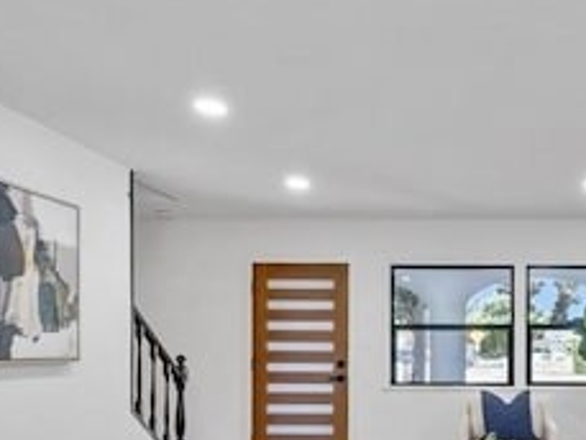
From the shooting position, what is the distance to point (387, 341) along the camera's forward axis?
23.8ft

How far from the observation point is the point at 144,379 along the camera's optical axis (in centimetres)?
726

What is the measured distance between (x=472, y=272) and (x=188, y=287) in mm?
2797

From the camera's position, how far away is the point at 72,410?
4949 mm

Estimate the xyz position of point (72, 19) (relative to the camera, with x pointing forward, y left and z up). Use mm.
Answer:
(3394, 788, 740)

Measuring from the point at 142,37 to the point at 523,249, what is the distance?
15.2 feet

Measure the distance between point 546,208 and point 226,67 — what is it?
3.78 metres

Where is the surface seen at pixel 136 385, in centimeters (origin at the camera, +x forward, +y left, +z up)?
(619, 116, -131)

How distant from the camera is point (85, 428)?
505 cm

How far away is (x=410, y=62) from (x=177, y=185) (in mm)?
3271

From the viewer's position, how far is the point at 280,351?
7546mm

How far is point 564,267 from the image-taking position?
6966mm

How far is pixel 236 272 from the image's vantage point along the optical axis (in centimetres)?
774

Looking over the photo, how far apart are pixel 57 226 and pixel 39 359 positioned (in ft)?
2.67

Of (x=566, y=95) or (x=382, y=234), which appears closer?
(x=566, y=95)

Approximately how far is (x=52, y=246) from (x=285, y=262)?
3030mm

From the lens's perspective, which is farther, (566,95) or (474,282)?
(474,282)

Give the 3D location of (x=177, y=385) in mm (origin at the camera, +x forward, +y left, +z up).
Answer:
(7045, 986, -1508)

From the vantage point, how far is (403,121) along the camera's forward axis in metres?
4.32

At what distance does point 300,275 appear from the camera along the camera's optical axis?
759 centimetres
